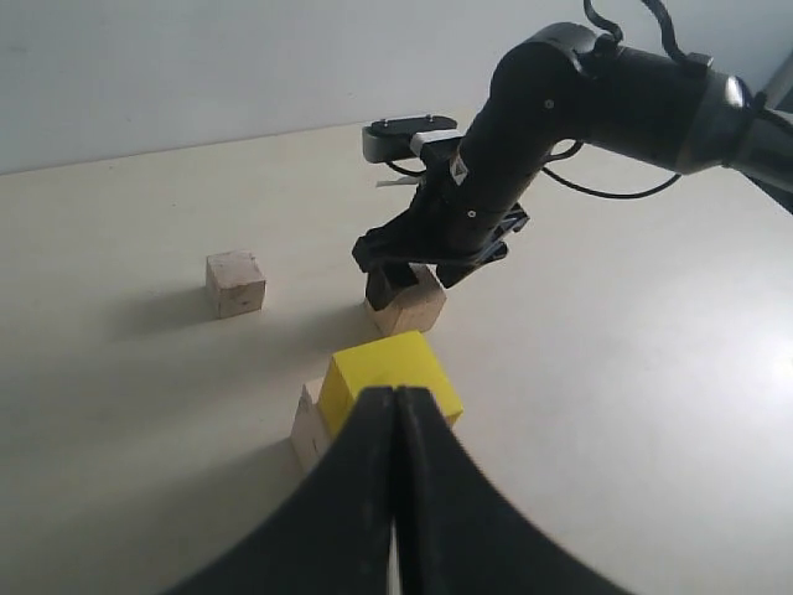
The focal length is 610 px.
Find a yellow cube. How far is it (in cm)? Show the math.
Pixel: (400, 360)
Edge pixels: (321, 389), (447, 377)
Size in the image = sqrt((447 - 321)^2 + (389 - 377)^2) = 127 px
Actual size ≈ 7.9 cm
Distance from the camera = focal length * actual size / size in the image = 610 * 7.9 / 127 = 37.9 cm
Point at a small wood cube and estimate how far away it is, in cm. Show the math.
Pixel: (236, 279)
Edge pixels: (228, 251), (242, 313)
Size in the image = sqrt((242 - 228)^2 + (313 - 251)^2) = 64 px
Actual size ≈ 5.4 cm
Distance from the camera = focal length * actual size / size in the image = 610 * 5.4 / 64 = 51.5 cm
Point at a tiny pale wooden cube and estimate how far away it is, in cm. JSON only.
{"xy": [312, 439], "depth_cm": 41.8}
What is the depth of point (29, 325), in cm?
48.1
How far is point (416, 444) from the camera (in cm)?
9.3
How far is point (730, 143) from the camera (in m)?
0.347
